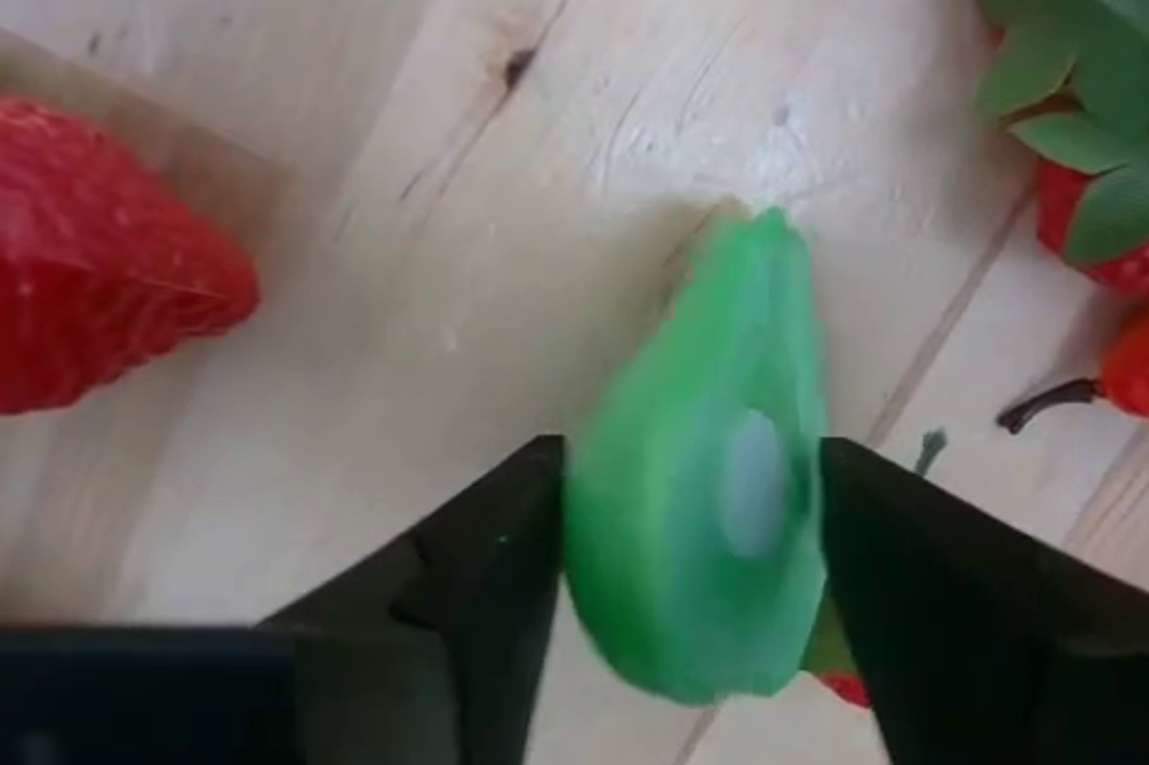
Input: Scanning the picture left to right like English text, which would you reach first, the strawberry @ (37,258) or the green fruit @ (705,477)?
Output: the strawberry
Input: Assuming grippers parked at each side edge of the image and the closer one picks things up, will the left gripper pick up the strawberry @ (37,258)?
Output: yes
